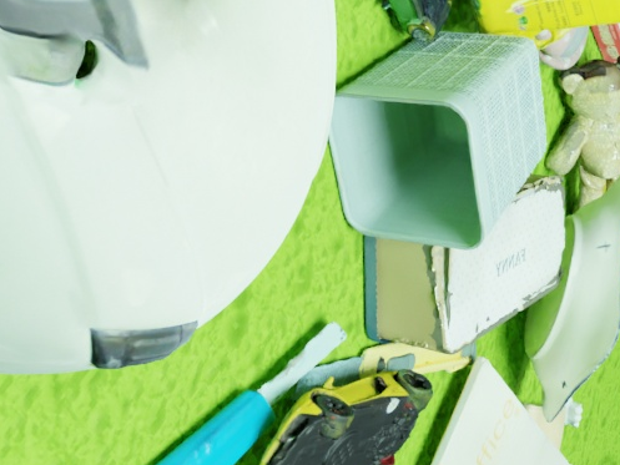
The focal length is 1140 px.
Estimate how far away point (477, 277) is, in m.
0.71
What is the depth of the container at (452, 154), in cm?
66.0
